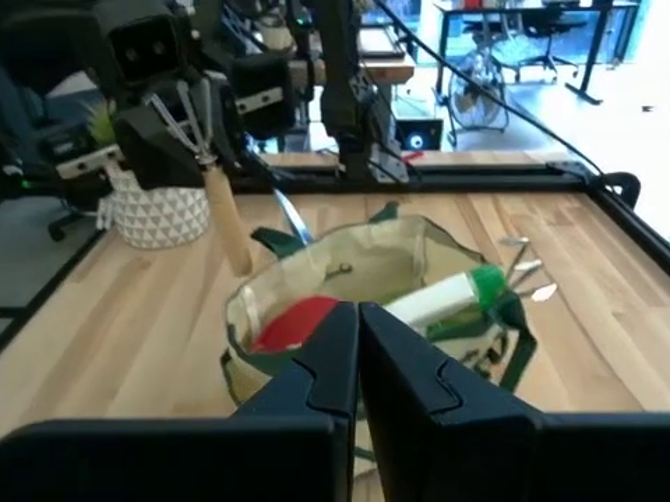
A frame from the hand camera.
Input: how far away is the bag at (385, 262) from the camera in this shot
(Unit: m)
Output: approximately 0.351 metres
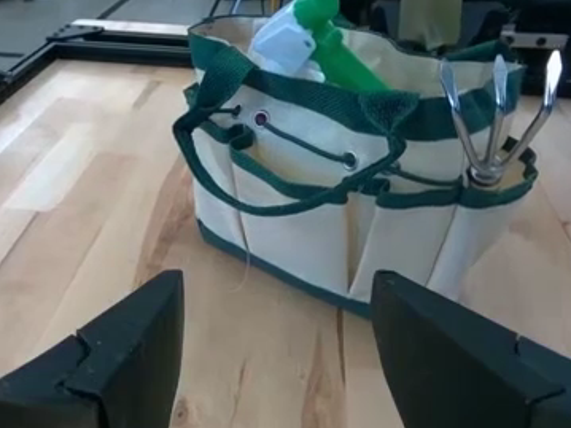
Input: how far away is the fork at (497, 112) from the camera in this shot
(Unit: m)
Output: approximately 0.230 metres
